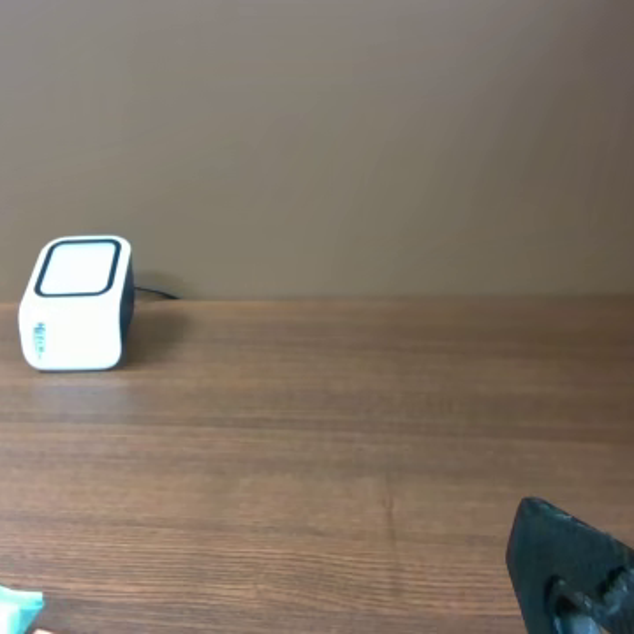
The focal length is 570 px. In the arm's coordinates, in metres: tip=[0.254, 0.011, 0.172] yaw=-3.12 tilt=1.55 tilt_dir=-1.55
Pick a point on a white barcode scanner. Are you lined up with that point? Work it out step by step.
White barcode scanner: at (76, 305)
Going straight down, the gripper lands: below the image
Offset right in the image ≈ -0.144 m
Offset up in the image ≈ 0.376 m
Image right, in the arm's axes = (cos(yaw), sin(yaw)) = (cos(-3.12), sin(-3.12)) = (-1.000, -0.022)
Image up, in the arm's axes = (-sin(yaw), cos(yaw)) = (0.022, -1.000)
Move = offset right · image right + offset up · image up = -0.144 · (-1.000, -0.022) + 0.376 · (0.022, -1.000) = (0.152, -0.373) m
Target = tip + move = (0.254, 0.011) + (0.152, -0.373) = (0.406, -0.362) m
Distance to move = √(0.152² + (-0.373)²) = 0.403 m
Lined up (within 0.02 m)? 0.403 ≥ 0.02, so no
